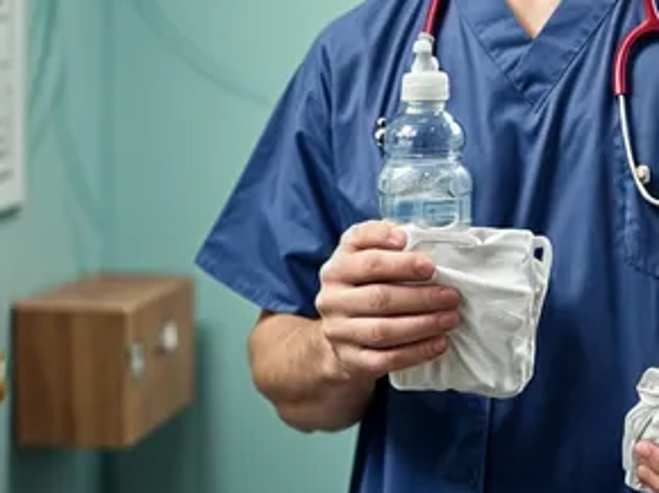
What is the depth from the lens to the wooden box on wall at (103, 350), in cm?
196.2
